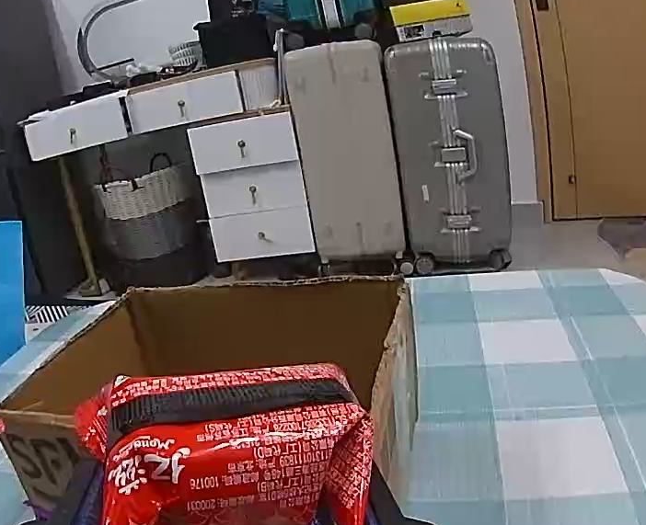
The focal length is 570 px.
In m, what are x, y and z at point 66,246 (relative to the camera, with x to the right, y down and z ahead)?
(-1.181, -0.094, 2.435)

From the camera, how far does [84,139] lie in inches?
85.51

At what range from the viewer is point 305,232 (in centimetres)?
235.8

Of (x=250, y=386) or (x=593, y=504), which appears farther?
(x=593, y=504)

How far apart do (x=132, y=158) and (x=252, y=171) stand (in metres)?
0.643

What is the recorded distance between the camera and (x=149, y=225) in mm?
2293

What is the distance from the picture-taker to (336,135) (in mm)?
2121

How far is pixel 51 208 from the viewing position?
7.819 ft

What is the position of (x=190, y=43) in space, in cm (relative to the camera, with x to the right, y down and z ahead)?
(-61.0, -109.9, 259.6)

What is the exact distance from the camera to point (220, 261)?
2.524 meters

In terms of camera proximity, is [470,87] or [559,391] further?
[470,87]

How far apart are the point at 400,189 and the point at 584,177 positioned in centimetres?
132.2

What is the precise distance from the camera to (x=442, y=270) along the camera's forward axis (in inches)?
84.74

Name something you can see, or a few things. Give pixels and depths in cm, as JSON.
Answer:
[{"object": "checked teal tablecloth", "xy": [613, 481], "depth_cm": 30.3}, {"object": "red instant-noodle packet", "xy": [236, 462], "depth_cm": 9.7}]

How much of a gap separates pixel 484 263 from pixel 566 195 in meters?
1.062

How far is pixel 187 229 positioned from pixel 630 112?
237.8 centimetres

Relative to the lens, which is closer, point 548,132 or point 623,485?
point 623,485

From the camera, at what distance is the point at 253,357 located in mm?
393
